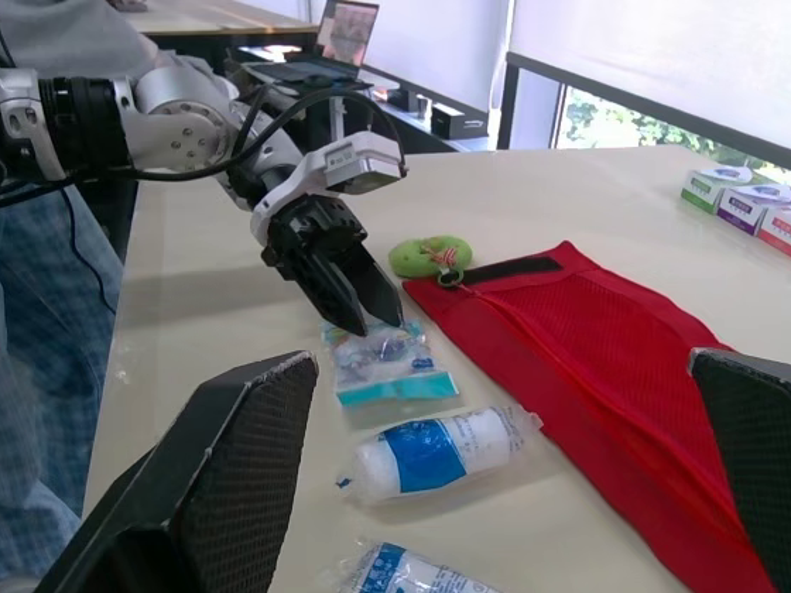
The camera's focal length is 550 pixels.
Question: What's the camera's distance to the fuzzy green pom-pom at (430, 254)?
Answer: 46.8 cm

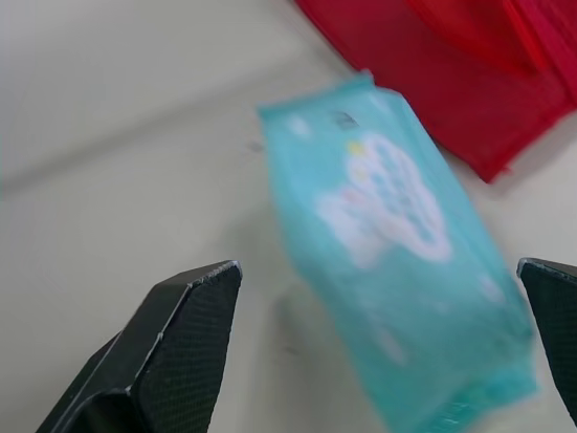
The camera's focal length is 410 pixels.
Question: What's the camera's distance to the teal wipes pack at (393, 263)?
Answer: 9.6 cm

